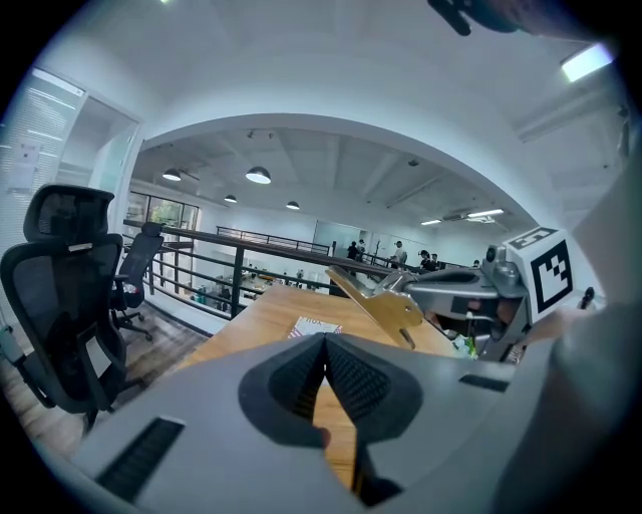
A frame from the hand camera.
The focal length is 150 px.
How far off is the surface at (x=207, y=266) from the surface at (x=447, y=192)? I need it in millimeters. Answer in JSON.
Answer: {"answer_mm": 9143}
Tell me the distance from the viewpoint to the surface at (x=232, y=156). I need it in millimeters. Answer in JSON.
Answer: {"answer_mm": 3867}
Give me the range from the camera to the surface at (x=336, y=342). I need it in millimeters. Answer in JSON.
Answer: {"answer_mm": 94}
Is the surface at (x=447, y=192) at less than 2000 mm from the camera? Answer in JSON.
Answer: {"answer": false}
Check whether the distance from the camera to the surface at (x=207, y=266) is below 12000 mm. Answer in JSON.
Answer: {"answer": true}
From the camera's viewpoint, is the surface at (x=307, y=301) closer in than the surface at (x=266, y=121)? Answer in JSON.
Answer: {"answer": true}
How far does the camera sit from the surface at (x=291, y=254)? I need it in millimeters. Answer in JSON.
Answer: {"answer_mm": 1151}
